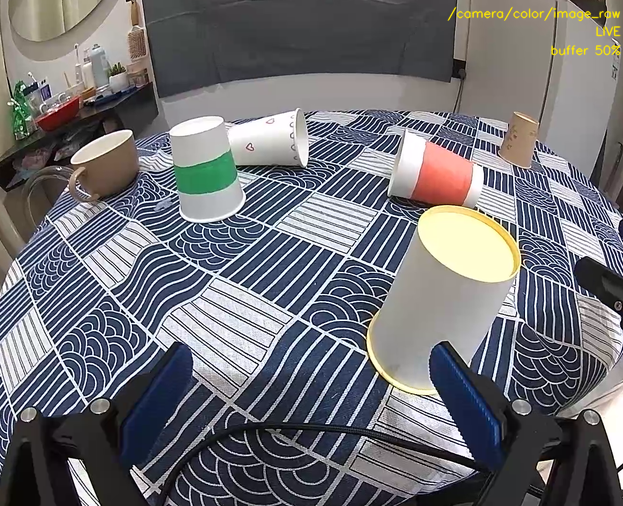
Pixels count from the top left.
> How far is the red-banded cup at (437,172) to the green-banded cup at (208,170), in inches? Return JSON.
{"value_in": 8.4}
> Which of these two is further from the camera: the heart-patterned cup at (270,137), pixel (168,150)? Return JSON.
{"value": "pixel (168,150)"}
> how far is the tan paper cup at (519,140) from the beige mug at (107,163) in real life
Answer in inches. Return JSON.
{"value_in": 24.3}
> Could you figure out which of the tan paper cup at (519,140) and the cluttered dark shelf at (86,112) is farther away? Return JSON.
{"value": "cluttered dark shelf"}
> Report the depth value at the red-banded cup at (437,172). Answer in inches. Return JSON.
{"value_in": 10.1}
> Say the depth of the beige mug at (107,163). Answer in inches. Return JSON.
{"value_in": 11.4}
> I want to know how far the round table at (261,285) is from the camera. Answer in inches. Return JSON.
{"value_in": 8.6}
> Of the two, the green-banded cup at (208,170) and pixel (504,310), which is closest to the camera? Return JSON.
{"value": "pixel (504,310)"}
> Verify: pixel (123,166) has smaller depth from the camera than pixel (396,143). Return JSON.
{"value": true}
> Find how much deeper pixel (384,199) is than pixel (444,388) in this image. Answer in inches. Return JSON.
{"value_in": 8.3}
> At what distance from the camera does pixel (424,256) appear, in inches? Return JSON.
{"value_in": 4.6}
